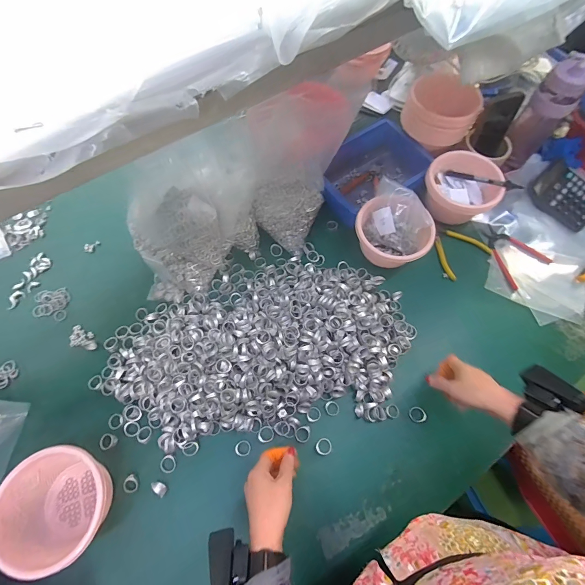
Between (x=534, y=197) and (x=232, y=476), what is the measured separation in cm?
88.3

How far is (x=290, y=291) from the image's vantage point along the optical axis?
64.7 centimetres

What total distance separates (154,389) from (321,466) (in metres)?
0.32

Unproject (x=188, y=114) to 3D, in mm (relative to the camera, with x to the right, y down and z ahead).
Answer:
(-59, -101, 184)

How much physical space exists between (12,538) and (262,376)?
40.3cm

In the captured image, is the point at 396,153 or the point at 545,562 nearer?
the point at 545,562

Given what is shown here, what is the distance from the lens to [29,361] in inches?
24.31

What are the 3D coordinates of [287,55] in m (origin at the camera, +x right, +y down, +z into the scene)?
(-0.003, -0.134, 0.184)

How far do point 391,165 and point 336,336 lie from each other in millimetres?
495

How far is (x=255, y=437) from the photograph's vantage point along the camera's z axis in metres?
0.56

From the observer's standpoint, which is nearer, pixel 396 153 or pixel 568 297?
pixel 568 297

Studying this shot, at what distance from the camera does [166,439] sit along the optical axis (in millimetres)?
542

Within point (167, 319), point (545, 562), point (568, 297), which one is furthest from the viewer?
point (568, 297)

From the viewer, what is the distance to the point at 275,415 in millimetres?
560

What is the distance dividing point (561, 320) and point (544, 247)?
181mm

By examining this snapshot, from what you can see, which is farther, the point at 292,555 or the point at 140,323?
the point at 140,323

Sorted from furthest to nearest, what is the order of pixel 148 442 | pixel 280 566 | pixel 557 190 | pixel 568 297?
pixel 557 190 > pixel 568 297 > pixel 148 442 > pixel 280 566

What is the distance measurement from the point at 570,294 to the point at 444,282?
0.26 meters

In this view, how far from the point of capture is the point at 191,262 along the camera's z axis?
0.64 metres

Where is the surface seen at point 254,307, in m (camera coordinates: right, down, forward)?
(-0.074, 0.030, 0.635)

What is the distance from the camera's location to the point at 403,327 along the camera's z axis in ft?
2.09

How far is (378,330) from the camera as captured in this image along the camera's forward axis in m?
0.62

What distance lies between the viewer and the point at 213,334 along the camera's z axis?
0.58 meters
